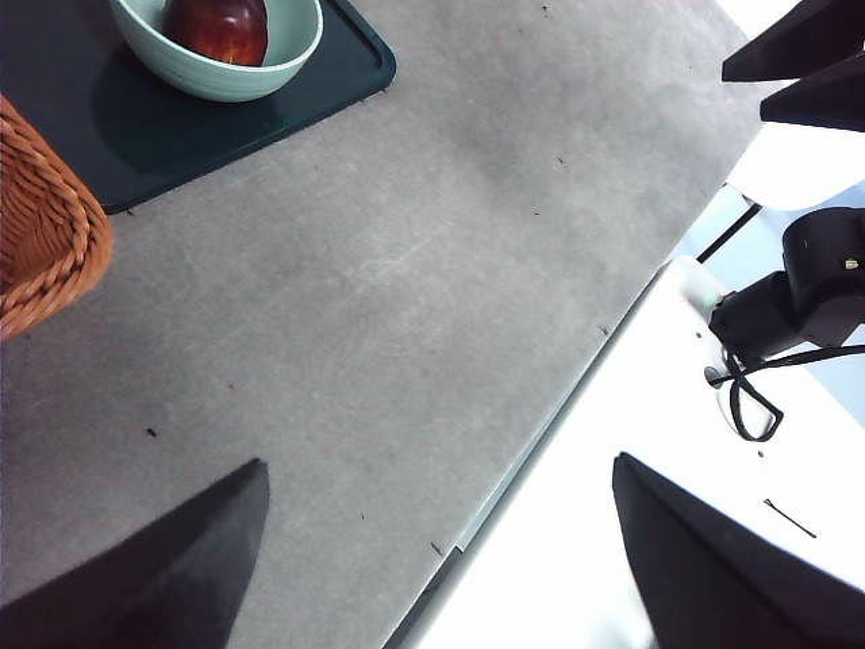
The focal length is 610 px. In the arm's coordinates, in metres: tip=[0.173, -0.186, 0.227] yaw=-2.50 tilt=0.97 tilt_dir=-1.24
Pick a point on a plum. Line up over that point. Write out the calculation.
Plum: pixel (219, 29)
Where the gripper would land: (261, 603)
Offset right in the image: about -0.080 m
Offset up in the image: about 0.288 m
Image right, in the arm's axes = (cos(yaw), sin(yaw)) = (cos(-2.50), sin(-2.50)) = (-0.801, -0.598)
Image up, in the arm's axes = (-sin(yaw), cos(yaw)) = (0.598, -0.801)
Move = offset right * image right + offset up * image up = -0.080 * (-0.801, -0.598) + 0.288 * (0.598, -0.801) = (0.236, -0.183) m
Goal = tip + move = (0.173, -0.186) + (0.236, -0.183) = (0.409, -0.369) m
Length of the move = sqrt(0.236^2 + (-0.183)^2) = 0.299 m
Lined up before moving (within 0.02 m)? 0.299 >= 0.02, so no
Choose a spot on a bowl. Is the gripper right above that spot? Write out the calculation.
Bowl: pixel (216, 75)
Where the gripper would land: (261, 603)
Offset right in the image: about -0.074 m
Offset up in the image: about 0.253 m
Image right, in the arm's axes = (cos(yaw), sin(yaw)) = (cos(-2.50), sin(-2.50)) = (-0.801, -0.598)
Image up, in the arm's axes = (-sin(yaw), cos(yaw)) = (0.598, -0.801)
Move = offset right * image right + offset up * image up = -0.074 * (-0.801, -0.598) + 0.253 * (0.598, -0.801) = (0.211, -0.158) m
Goal = tip + move = (0.173, -0.186) + (0.211, -0.158) = (0.384, -0.344) m
Length of the move = sqrt(0.211^2 + (-0.158)^2) = 0.264 m
Lined up (within 0.02 m)? 0.264 >= 0.02, so no
